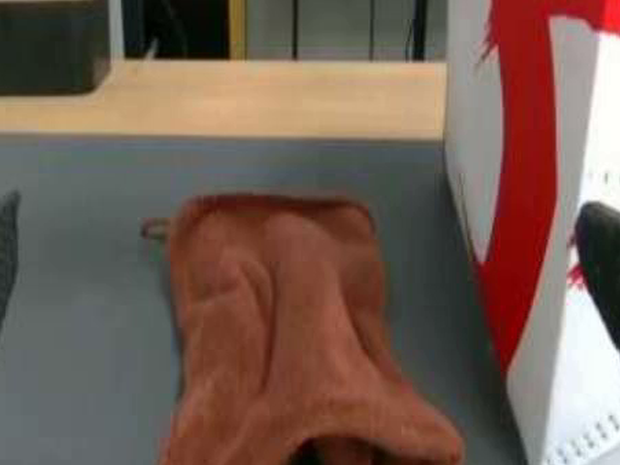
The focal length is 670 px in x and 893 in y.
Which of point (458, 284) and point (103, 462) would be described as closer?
point (103, 462)

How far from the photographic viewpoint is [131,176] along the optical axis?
0.511 m

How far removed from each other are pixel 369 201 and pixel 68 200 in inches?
8.49

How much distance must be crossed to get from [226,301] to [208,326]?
0.013 m

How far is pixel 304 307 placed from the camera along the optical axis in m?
0.277

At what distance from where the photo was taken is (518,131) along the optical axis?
0.291 m

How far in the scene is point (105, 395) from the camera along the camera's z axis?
0.290 m

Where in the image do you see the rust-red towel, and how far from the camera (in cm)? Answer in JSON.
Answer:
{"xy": [285, 351], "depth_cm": 26.0}

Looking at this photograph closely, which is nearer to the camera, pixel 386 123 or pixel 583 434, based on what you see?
pixel 583 434

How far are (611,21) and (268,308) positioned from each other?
0.512 feet

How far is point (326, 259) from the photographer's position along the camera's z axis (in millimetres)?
320

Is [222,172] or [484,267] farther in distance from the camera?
[222,172]

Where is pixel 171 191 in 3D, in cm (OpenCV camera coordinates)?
(-10.3, -2.2, 48.6)

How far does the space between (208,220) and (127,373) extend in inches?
3.44

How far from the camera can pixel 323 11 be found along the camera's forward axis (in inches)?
104.58

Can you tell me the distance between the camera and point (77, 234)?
42.4 centimetres

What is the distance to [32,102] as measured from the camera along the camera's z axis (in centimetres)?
68.4

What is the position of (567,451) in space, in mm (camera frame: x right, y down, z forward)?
(90, 58, 251)
